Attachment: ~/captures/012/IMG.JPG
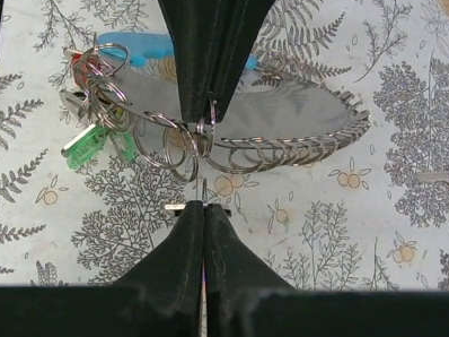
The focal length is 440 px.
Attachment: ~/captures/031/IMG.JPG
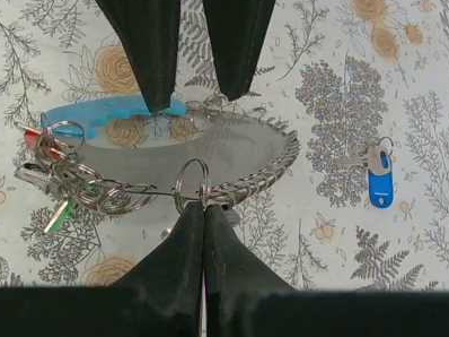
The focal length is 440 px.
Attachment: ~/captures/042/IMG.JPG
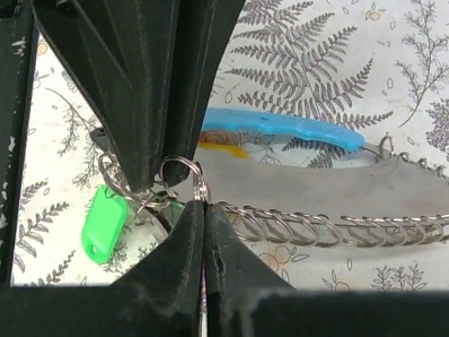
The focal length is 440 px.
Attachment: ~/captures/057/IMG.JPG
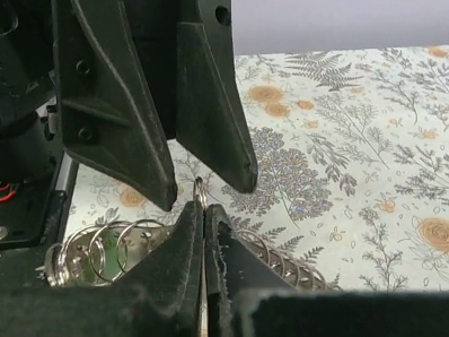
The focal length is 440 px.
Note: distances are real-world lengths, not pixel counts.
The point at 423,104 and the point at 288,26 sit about 10.0 inches from each other.
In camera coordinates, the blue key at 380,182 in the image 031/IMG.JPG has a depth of 14.3 inches.
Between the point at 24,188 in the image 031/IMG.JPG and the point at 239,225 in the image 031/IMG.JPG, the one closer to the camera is the point at 24,188 in the image 031/IMG.JPG.
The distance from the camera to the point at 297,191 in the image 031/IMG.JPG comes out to 13.2 inches.
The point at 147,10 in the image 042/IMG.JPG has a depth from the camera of 4.9 inches.
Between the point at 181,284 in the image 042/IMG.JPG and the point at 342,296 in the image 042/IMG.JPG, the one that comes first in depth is the point at 342,296 in the image 042/IMG.JPG.
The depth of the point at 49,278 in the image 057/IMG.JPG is 13.7 inches.
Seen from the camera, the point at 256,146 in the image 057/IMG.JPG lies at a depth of 19.4 inches.
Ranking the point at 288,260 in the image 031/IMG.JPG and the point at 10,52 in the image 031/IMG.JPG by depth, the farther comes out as the point at 288,260 in the image 031/IMG.JPG.
